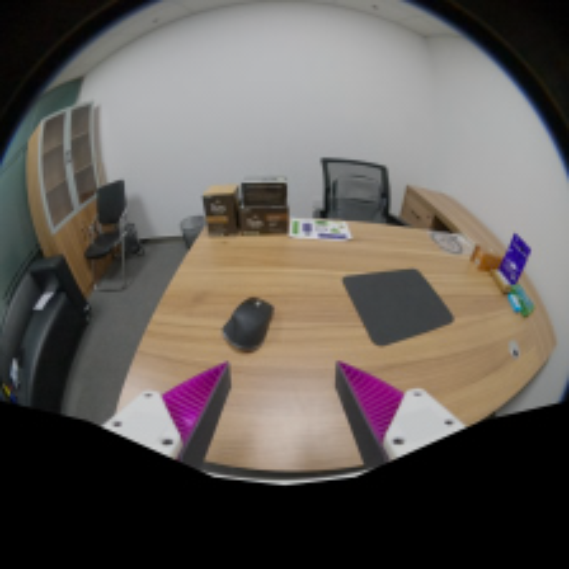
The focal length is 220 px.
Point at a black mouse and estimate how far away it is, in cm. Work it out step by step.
Pixel: (247, 326)
Opposite edges: (235, 314), (265, 334)
Size in pixels = √((265 − 235)² + (334 − 314)²) = 36 px
Actual size ≈ 6.3 cm
Distance from the camera = focal length × actual size ÷ size in pixels = 220 × 6.3 ÷ 36 = 38.5 cm
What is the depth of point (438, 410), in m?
0.072
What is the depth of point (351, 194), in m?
1.062
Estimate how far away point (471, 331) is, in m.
0.392
